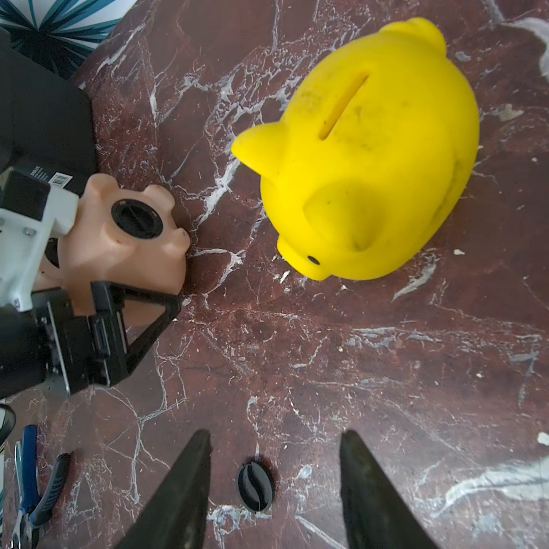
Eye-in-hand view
Operator: With 12 o'clock as straight ahead, which is closer to the direction of the yellow piggy bank at pixel (363, 157) for a viewer at the camera looking where it looks: 3 o'clock or 9 o'clock?
Robot: 3 o'clock
Operator: Would turning the camera right reduce the error in centring the pink piggy bank at pixel (126, 247)?
Robot: no
Operator: If this photo were rotated 90 degrees clockwise, would the pink piggy bank at pixel (126, 247) be below or above the yellow piggy bank at pixel (363, 157)?
Robot: above
Operator: Moving the loose black plug and the yellow piggy bank at pixel (363, 157) only sideways so that one eclipses the other as seen from the camera, which does the eclipsing, the loose black plug or the yellow piggy bank at pixel (363, 157)?
Robot: the yellow piggy bank
